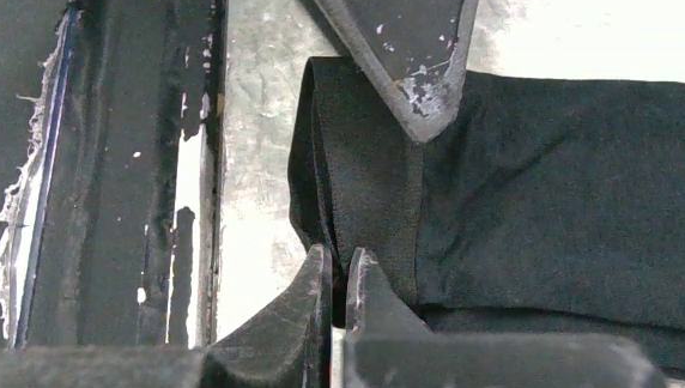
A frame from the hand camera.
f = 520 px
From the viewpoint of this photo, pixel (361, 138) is 0.160 meters away.
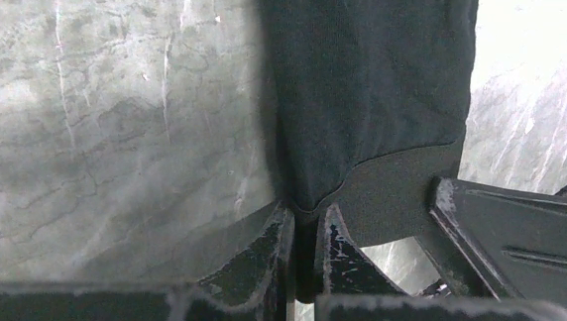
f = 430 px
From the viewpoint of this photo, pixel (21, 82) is 0.098 meters away.
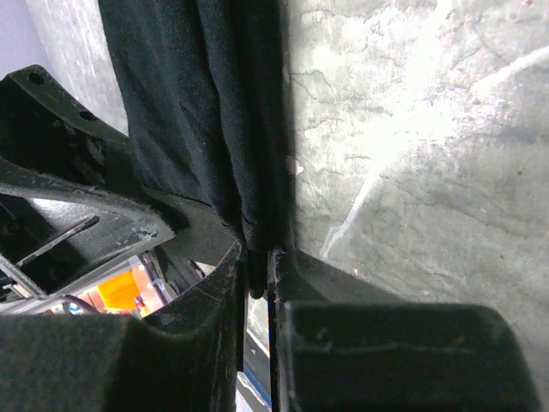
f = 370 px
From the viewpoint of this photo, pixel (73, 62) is 0.390 meters away.
